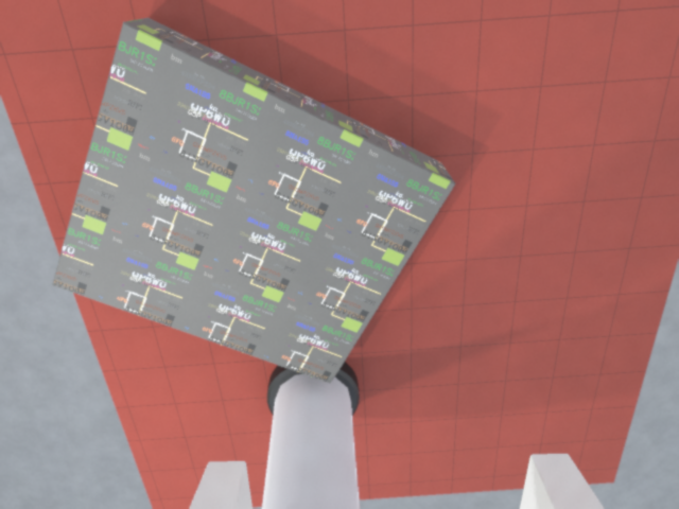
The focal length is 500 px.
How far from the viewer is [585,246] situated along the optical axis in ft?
1.438

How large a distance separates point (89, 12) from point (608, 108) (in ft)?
1.245

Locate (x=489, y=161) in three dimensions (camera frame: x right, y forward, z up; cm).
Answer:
(11.9, 40.0, 7.4)

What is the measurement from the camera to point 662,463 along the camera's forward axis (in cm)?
168.8

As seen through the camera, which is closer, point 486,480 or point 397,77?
point 397,77

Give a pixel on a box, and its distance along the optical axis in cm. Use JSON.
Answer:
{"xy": [241, 206], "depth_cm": 35.7}

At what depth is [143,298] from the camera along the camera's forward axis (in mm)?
391

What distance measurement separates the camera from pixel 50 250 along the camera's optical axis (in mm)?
1250

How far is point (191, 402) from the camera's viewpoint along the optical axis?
0.509 meters

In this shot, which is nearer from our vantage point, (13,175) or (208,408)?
(208,408)

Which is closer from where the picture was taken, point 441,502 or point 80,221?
point 80,221

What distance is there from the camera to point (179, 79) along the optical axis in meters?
0.316

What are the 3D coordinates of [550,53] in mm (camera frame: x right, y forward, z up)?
(152, 363, 145)

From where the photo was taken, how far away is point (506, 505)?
69.48 inches

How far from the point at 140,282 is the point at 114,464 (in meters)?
1.502

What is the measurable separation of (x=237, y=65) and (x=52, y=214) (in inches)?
7.86

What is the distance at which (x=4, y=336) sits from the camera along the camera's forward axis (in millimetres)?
1367

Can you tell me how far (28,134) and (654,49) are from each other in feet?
1.524
